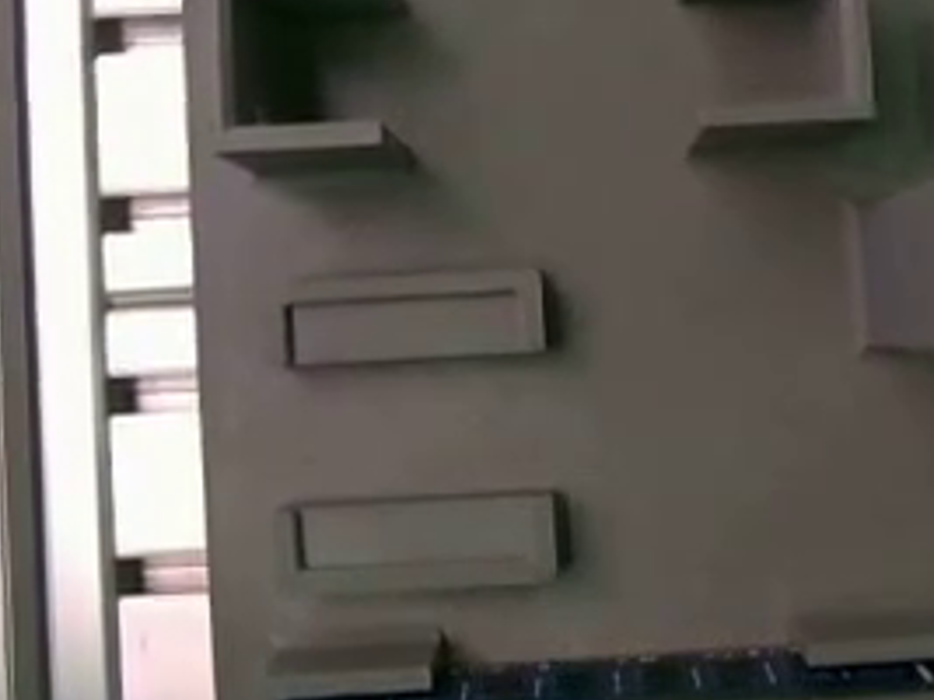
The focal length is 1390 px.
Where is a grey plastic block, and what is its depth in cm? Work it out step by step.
Pixel: (365, 547)
Edge pixels: (284, 549), (557, 540)
Size in the image = √((557 − 284)² + (549 − 540)²) = 273 px
Real size ≈ 5.6 cm
Depth = focal length × real size ÷ size in the image = 1390 × 5.6 ÷ 273 = 28.5 cm
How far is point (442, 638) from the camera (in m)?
0.30
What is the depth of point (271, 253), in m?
0.30
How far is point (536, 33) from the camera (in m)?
0.30
